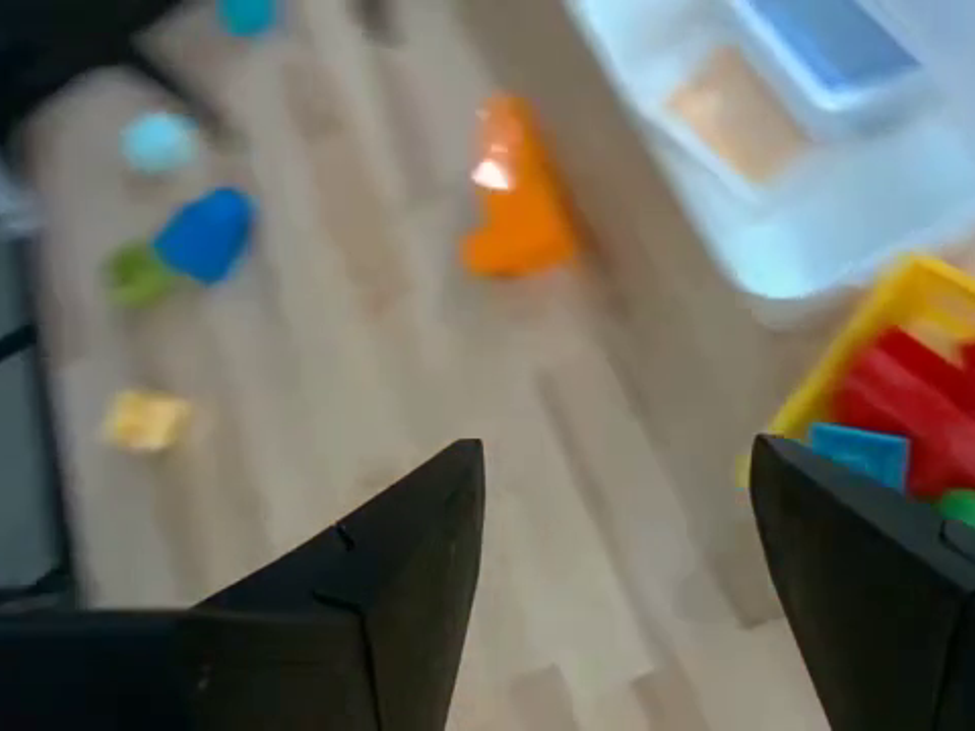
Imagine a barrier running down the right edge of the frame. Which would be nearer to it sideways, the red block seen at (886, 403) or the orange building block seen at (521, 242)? The red block
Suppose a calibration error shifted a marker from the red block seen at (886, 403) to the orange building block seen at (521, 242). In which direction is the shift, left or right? Left
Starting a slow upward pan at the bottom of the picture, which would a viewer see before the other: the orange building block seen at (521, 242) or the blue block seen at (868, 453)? The blue block
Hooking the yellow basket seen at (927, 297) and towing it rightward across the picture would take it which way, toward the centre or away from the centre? Away from the centre
